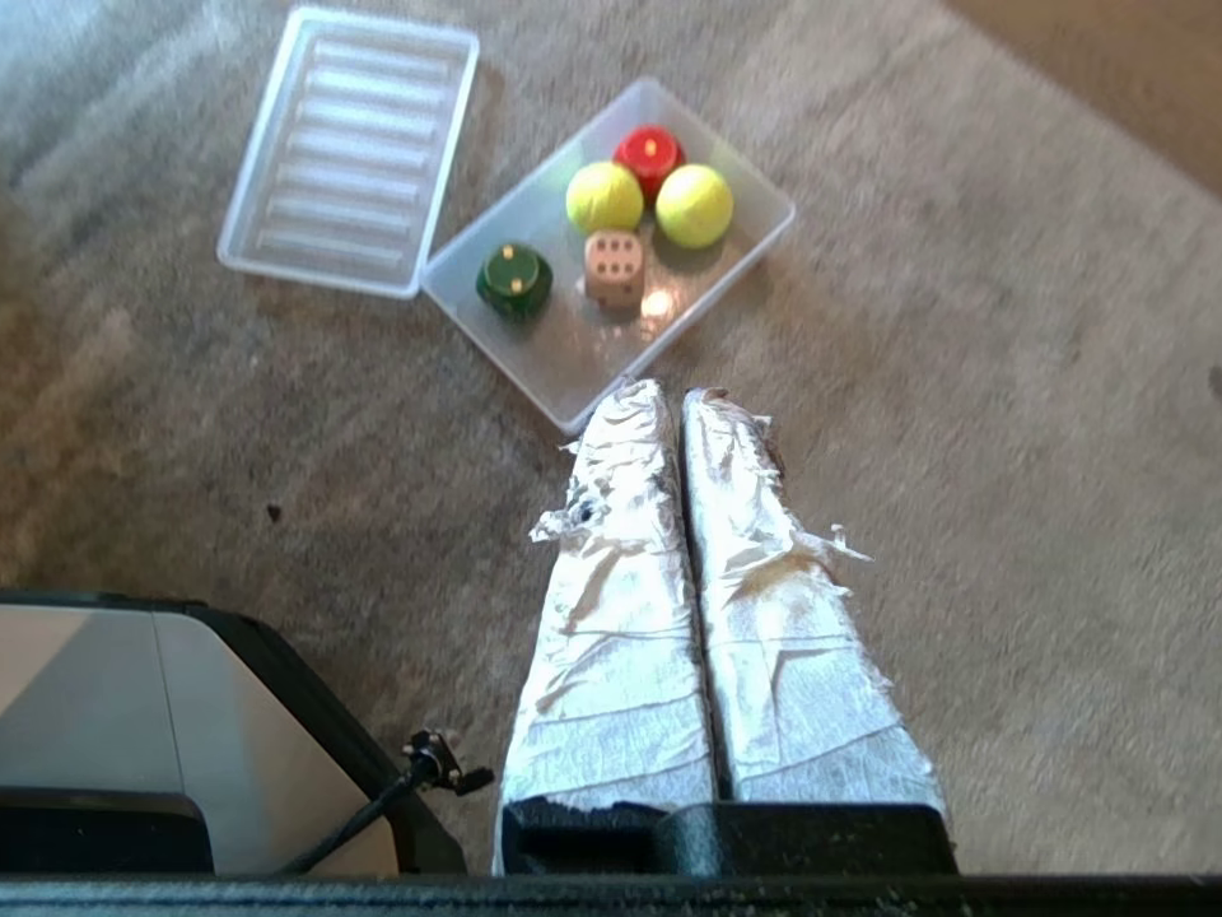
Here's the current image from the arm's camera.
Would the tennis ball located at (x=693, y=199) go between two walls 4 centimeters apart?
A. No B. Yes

A

